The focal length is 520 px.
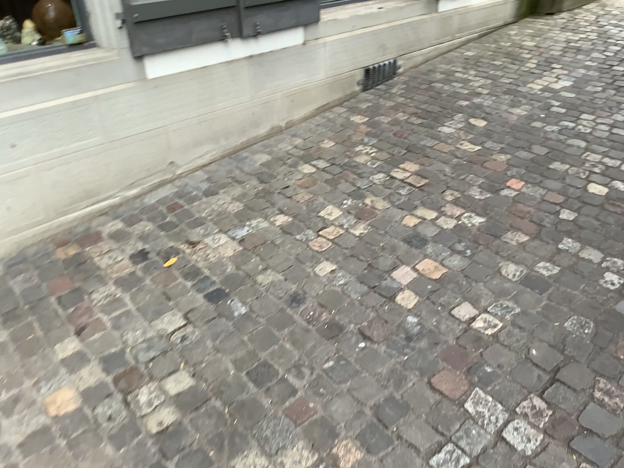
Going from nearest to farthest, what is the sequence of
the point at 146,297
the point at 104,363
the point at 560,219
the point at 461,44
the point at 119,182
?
the point at 104,363
the point at 146,297
the point at 560,219
the point at 119,182
the point at 461,44

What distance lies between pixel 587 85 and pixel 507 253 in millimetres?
2196

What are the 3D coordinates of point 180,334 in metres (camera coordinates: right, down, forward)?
(-0.45, 0.35, 1.84)

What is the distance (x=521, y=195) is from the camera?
248 centimetres

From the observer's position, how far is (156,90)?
8.34 feet

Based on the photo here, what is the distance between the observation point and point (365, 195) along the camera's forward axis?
8.37 feet

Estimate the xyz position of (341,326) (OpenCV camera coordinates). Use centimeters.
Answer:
(12, 33, 183)

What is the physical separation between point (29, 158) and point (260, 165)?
1151mm

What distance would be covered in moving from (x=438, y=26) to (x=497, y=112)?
3.62 ft

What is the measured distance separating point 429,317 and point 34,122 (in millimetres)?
1804

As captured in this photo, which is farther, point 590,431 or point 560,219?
point 560,219

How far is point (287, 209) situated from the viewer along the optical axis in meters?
2.49

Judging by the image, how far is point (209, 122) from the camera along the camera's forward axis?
2830mm

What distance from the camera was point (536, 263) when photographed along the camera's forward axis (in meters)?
2.06

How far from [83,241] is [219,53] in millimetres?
1190

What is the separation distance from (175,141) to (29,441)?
64.4 inches

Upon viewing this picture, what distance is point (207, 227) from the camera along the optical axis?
7.87 feet

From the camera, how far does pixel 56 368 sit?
5.71ft

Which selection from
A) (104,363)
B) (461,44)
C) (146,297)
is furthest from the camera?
(461,44)

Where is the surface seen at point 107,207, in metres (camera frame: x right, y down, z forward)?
(-0.99, -0.14, 2.57)

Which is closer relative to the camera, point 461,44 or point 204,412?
point 204,412

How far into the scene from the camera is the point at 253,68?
2.93 meters
